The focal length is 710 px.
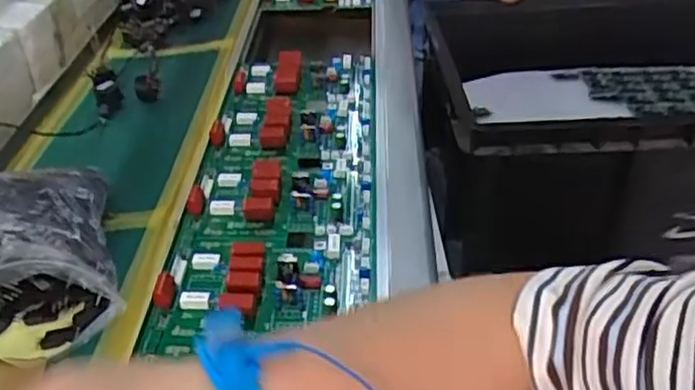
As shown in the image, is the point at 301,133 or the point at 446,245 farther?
the point at 446,245

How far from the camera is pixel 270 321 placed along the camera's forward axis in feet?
1.771

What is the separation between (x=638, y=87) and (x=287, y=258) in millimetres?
606

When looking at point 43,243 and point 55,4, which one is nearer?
point 43,243

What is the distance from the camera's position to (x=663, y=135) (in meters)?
0.760

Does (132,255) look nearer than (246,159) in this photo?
Yes

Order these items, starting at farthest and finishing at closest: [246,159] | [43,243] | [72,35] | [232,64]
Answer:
[72,35]
[232,64]
[246,159]
[43,243]

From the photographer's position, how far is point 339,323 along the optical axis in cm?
36.5

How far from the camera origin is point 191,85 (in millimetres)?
838

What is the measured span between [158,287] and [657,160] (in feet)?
1.771

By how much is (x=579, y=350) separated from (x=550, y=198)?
1.528 feet

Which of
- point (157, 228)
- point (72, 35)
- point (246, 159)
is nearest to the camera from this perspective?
point (157, 228)

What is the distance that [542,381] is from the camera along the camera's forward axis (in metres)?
0.365

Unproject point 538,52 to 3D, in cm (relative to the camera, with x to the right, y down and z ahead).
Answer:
(30.3, -22.8, 114.1)

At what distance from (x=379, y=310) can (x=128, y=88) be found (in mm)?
539

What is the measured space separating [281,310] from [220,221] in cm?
12.9

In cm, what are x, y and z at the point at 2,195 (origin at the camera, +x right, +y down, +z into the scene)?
(-27.7, 0.0, 55.6)

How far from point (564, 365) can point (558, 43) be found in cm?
91.3

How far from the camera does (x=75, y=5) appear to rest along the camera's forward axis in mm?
993

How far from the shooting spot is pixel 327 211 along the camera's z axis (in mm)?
629

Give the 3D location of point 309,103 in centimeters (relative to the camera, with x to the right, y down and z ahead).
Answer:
(-4.3, -10.4, 79.9)

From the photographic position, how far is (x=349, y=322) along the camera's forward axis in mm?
367

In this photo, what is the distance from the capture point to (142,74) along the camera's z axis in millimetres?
808
